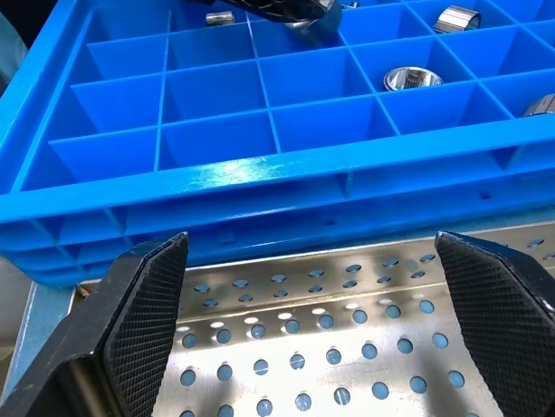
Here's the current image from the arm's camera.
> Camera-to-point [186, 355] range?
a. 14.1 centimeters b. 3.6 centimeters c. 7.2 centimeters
a. 14.1 centimeters
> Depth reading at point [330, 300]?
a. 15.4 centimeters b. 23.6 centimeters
a. 15.4 centimeters
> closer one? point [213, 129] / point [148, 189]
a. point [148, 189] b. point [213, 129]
a. point [148, 189]
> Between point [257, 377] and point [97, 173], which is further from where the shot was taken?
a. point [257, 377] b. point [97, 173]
b. point [97, 173]
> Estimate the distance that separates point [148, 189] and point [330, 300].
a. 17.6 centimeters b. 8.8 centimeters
b. 8.8 centimeters
